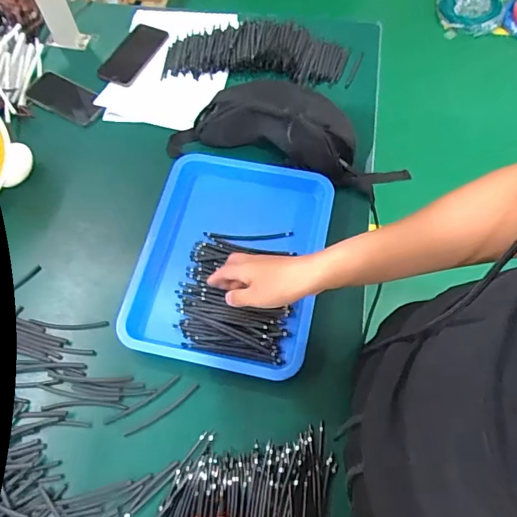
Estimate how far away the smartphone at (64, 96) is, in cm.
84.3
